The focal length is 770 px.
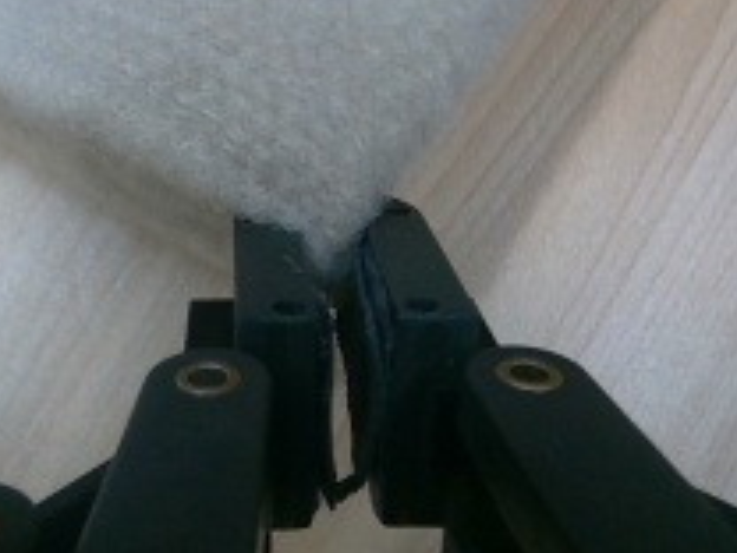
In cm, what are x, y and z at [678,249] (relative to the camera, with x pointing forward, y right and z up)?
(12.9, 4.8, 0.4)

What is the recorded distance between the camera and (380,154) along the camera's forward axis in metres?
0.102

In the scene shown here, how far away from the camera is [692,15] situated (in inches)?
5.35

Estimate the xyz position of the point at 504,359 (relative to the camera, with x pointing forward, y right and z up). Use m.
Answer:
(0.080, 0.013, -0.008)

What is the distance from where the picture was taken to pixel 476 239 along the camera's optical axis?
0.127 m

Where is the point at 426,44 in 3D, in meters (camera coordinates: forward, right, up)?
(0.111, 0.008, 0.033)

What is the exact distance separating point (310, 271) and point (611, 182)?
6.1 cm

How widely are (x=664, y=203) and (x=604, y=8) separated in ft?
0.114

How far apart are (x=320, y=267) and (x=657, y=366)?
2.29 inches

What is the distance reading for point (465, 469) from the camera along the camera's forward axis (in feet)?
0.267

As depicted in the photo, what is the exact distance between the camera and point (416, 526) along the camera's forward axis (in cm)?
8.8

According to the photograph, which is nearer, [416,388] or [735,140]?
[416,388]

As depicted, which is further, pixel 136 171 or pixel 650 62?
pixel 650 62

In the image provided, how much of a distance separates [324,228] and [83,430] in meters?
0.053

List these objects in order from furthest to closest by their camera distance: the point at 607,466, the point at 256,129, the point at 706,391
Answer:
the point at 706,391 > the point at 256,129 > the point at 607,466

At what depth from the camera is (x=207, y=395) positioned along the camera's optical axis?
7.2 cm

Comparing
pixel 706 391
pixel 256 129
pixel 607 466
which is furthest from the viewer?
pixel 706 391

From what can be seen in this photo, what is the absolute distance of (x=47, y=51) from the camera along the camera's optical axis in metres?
0.111

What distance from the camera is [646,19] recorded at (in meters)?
0.135

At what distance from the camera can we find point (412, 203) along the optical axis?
12.8 centimetres

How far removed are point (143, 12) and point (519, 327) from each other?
0.075 metres

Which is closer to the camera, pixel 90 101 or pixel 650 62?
pixel 90 101

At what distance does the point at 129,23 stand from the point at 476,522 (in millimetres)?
84
